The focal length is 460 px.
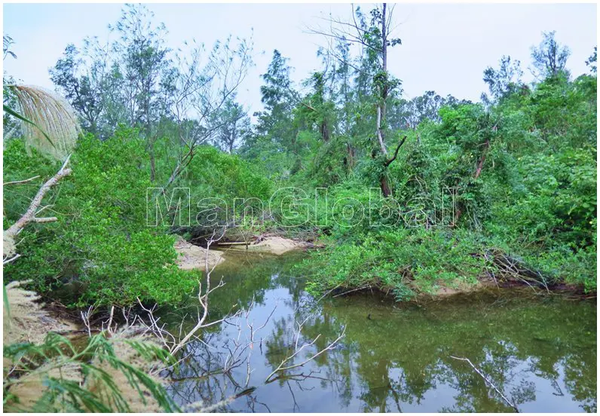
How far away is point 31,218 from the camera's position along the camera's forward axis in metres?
3.64

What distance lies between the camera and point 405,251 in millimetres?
7578

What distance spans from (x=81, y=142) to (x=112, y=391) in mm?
6384

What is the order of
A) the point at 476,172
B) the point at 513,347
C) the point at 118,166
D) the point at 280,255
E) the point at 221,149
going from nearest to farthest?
the point at 513,347, the point at 118,166, the point at 476,172, the point at 280,255, the point at 221,149

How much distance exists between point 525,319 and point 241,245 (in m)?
8.64

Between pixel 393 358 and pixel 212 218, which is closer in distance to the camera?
pixel 393 358

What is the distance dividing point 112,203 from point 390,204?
5.15 metres

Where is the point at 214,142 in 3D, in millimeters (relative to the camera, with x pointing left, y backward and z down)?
(3052, -16281, -2326)

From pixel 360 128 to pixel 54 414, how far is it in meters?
17.7

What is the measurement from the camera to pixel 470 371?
15.3 ft

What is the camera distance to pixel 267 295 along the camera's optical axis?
8375mm

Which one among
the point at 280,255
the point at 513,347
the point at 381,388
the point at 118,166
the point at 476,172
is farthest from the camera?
the point at 280,255

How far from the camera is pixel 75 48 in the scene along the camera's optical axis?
13.1m

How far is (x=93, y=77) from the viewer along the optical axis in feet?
43.5

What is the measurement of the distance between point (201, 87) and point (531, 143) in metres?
8.93

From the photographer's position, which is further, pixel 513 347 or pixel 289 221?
pixel 289 221

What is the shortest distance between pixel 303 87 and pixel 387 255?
46.0 ft

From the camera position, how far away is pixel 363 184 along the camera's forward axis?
12.5 meters

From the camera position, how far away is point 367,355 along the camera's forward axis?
524 centimetres

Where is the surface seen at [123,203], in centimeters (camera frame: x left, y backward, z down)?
(261, -674, -7)

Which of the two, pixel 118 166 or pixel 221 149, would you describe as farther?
pixel 221 149

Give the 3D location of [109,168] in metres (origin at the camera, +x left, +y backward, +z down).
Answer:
(3.03, -7.27, -0.63)

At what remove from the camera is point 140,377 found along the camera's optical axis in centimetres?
148
